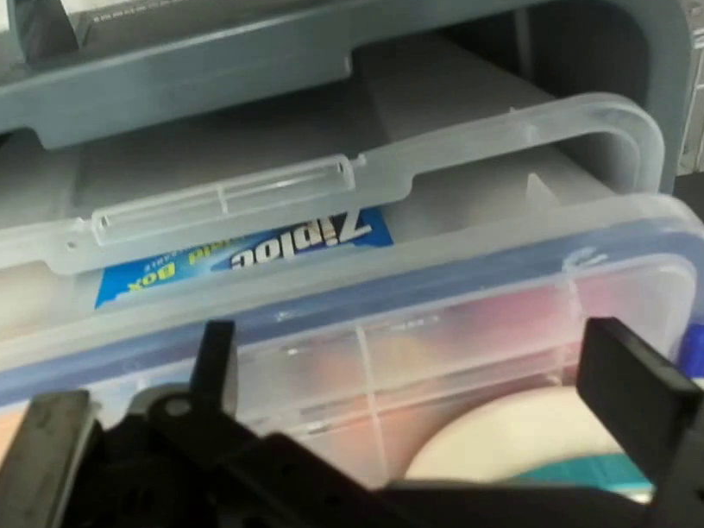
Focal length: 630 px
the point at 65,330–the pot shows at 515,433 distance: 0.183 m
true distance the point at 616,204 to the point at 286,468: 0.205 m
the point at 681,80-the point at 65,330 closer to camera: The point at 65,330
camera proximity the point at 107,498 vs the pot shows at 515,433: The point at 107,498
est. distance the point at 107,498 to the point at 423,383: 0.182 m
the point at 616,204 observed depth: 0.254 m
